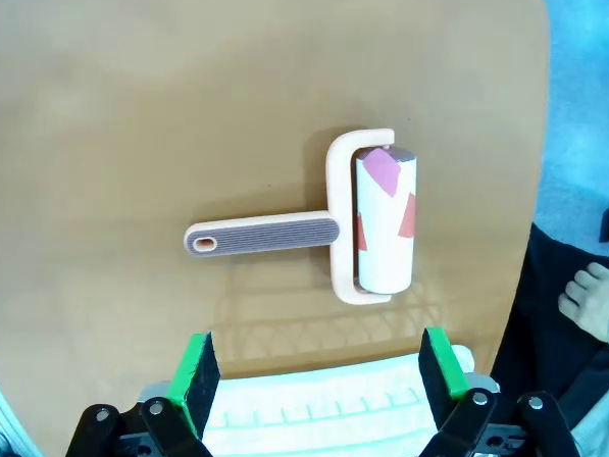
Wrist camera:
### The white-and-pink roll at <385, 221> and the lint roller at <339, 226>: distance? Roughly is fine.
0.04 meters

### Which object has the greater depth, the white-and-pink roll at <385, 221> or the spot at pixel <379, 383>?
the spot at pixel <379, 383>

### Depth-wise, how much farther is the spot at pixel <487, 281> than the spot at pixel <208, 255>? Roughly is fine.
0.08 meters

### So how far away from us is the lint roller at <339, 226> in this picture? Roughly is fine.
0.27 meters

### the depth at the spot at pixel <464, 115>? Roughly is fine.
0.27 meters

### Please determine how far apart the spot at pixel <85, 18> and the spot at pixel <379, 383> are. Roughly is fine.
0.39 meters

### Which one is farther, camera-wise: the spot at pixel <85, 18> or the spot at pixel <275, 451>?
the spot at pixel <275, 451>

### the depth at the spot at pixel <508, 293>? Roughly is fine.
0.35 meters

